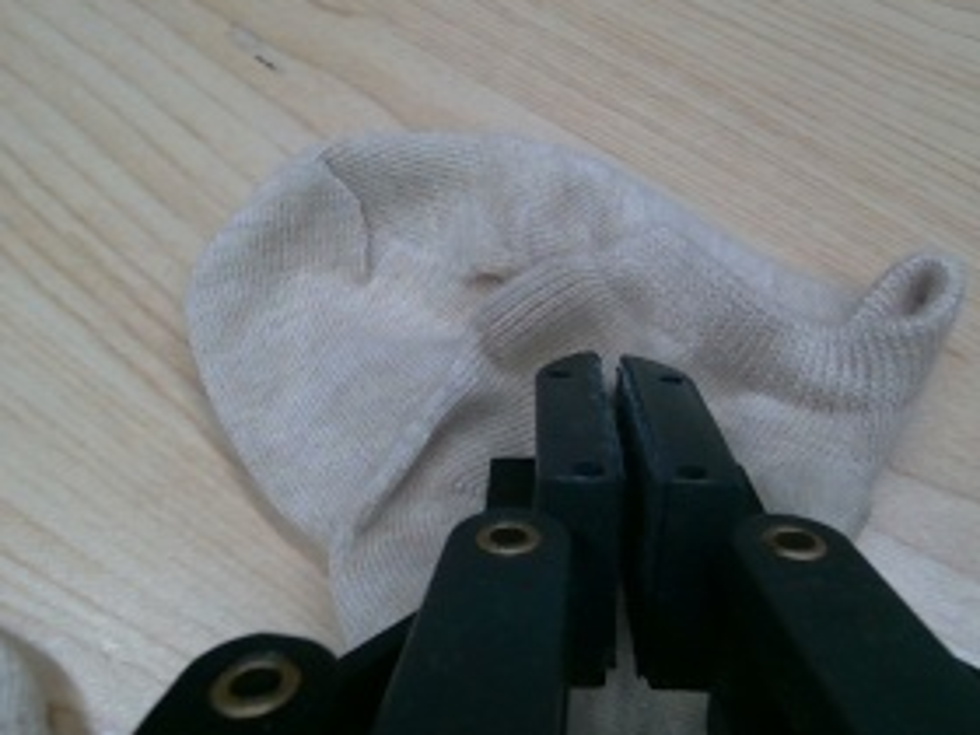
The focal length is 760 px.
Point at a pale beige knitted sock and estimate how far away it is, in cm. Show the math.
Pixel: (435, 260)
Endpoints: (223, 419), (948, 261)
Size in the image = √((948 − 223)² + (419 − 261)²) = 742 px
Actual size ≈ 11.7 cm
Distance = focal length × actual size ÷ size in the image = 760 × 11.7 ÷ 742 = 12.0 cm
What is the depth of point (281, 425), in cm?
9.8
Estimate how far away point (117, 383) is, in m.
0.120
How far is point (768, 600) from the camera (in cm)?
6.2
